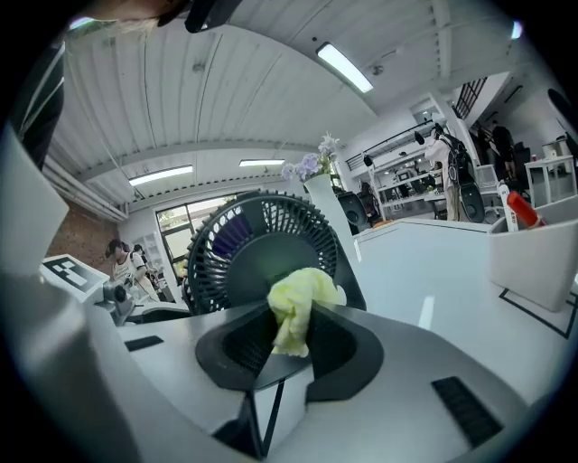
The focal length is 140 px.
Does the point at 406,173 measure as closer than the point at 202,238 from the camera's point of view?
No

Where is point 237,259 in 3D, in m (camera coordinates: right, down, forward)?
(-0.042, 0.021, 0.101)

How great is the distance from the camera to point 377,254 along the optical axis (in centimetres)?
31.3

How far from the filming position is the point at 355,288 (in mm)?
144

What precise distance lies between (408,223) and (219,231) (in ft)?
1.959

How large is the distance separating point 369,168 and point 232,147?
9.394ft

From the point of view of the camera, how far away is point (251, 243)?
0.339ft

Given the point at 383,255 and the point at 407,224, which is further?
the point at 407,224

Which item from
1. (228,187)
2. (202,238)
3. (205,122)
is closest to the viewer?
(202,238)

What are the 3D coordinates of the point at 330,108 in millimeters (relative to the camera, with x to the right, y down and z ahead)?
(744, -2448, 2075)

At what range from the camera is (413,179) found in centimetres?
202.2

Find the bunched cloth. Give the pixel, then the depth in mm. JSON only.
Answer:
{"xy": [298, 312], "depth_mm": 81}

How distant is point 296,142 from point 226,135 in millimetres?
1787

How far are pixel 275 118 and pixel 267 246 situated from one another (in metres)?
2.895

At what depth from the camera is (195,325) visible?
4.9 centimetres

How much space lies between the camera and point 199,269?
0.089 meters

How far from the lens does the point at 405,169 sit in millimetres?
2142

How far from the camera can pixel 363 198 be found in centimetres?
313.2
